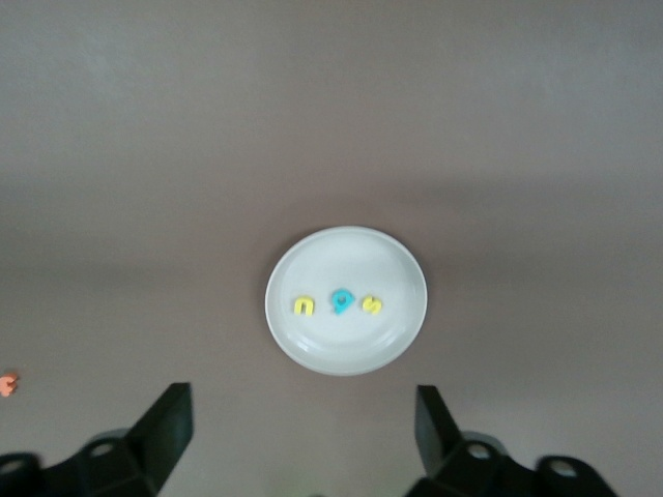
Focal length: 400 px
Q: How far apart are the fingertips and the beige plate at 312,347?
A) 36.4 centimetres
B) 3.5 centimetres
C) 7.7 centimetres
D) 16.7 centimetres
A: A
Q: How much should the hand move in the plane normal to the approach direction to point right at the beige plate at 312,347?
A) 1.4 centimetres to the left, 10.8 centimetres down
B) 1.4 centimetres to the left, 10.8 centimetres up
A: A
